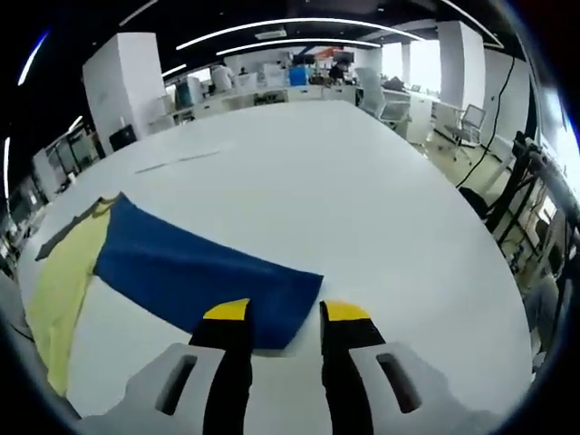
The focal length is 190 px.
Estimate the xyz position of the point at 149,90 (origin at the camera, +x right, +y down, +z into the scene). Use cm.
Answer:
(-219.8, -204.8, 193.4)

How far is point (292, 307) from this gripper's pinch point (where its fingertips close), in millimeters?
17

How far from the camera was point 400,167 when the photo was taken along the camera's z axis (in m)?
0.275

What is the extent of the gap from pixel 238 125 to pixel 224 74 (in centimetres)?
420.9

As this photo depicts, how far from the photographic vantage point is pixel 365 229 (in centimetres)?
18.7

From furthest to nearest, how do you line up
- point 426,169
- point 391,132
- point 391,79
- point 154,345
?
point 391,79 → point 391,132 → point 426,169 → point 154,345

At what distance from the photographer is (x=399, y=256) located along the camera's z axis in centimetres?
15.7

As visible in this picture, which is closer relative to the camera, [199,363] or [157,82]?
[199,363]

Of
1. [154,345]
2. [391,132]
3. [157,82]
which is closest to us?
[154,345]

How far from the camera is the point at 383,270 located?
0.149 m

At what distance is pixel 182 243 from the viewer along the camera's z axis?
0.653 feet

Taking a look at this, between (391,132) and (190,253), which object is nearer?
(190,253)

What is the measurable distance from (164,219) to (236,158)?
18.6 cm

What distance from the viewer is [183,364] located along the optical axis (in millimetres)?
44

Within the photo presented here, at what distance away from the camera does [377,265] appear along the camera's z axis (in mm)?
155

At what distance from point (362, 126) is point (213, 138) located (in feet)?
1.381

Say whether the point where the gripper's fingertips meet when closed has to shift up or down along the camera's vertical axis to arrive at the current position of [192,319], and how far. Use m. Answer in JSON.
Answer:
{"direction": "down", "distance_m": 0.030}

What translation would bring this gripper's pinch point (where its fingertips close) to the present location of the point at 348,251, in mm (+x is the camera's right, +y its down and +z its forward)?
(46, -25, 43)

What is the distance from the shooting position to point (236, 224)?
214 mm

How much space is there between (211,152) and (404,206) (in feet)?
1.317

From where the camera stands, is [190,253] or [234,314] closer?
[234,314]

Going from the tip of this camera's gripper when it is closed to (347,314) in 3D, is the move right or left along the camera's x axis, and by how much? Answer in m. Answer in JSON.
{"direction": "right", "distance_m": 0.019}

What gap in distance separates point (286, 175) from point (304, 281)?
0.576 ft

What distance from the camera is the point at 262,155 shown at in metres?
0.349

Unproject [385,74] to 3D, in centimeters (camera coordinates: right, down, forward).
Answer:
(261.2, -380.6, 350.4)

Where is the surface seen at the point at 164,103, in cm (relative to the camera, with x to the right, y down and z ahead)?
(-164.0, -153.7, 183.9)

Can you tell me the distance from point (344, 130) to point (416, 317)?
1.437 feet
